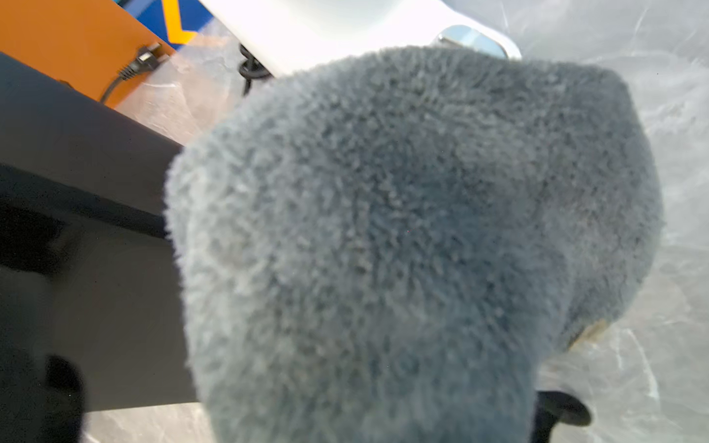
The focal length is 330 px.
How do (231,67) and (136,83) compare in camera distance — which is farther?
(136,83)

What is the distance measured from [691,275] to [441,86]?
17.3 centimetres

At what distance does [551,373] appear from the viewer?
0.163 m

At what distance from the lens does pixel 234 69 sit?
41.0 centimetres

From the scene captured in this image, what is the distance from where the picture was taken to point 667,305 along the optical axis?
5.77 inches

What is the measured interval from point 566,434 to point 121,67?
2.278ft

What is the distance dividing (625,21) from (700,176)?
102 mm

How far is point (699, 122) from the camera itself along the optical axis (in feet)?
0.515

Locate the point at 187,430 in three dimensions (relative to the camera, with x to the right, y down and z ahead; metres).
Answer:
(-0.129, 0.151, 0.275)

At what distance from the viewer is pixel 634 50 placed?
18.2cm

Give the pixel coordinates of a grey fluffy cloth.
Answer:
[411,247]

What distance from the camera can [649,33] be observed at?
0.180 m

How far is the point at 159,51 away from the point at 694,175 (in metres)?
0.651

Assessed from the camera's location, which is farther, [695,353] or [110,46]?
[110,46]

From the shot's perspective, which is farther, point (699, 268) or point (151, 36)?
point (151, 36)

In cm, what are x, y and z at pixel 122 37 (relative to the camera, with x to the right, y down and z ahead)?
(-34.8, -26.0, 50.7)

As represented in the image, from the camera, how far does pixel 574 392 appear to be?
15.6cm

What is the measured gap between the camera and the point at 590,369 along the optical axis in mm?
155
